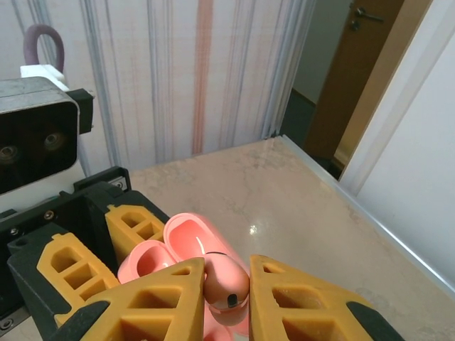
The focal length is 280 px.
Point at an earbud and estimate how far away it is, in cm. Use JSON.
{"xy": [226, 284], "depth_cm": 8.2}
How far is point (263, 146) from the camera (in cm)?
80.1
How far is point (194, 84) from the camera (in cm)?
67.9
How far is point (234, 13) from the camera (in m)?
0.615
